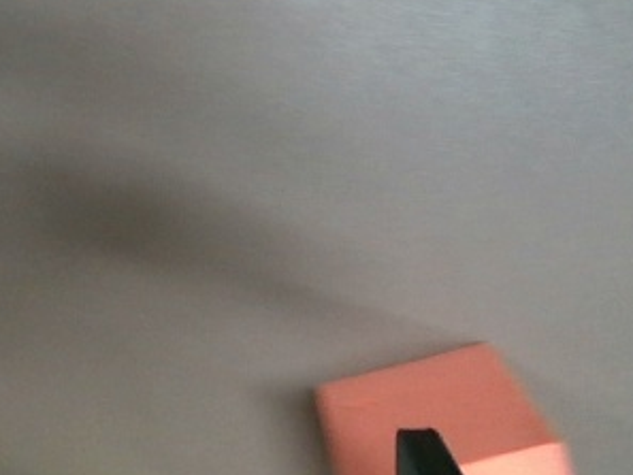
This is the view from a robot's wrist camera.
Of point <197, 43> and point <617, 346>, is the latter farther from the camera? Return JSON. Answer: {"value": true}
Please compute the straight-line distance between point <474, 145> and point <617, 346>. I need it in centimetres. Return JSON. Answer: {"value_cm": 8.4}
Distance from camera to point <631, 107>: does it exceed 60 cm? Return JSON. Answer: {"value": false}
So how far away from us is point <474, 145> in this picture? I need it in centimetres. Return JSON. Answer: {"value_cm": 26.6}
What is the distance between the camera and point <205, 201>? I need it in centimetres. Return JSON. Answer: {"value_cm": 26.3}
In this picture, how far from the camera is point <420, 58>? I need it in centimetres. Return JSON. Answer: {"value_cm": 25.6}
